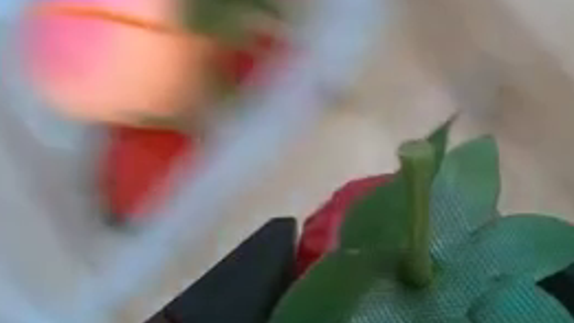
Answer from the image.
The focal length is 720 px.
Query: how far away is the toy strawberry near (403, 293) from the spot at pixel (535, 51)
In millimetres, please.
Result: ~136 mm
Query: how far away is the spot at pixel (385, 49) from the spot at pixel (42, 286)
In millimetres, please.
Result: ~172 mm
Query: how far away is the spot at pixel (97, 139) from the spot at pixel (366, 161)
In millimetres, please.
Result: ~106 mm
Query: how far away is the spot at pixel (513, 194) from the spot at pixel (199, 165)
In millimetres, please.
Result: ~102 mm
Query: Which one is deeper in the image, the spot at pixel (535, 51) or the toy strawberry near (403, 293)?
Result: The spot at pixel (535, 51)
Query: How much farther off is the spot at pixel (97, 139) than the spot at pixel (385, 49)? In millimetres, please.
Result: ~56 mm
Query: Camera-to-spot at pixel (366, 161) range? In millimetres, please.
Result: ~225 mm
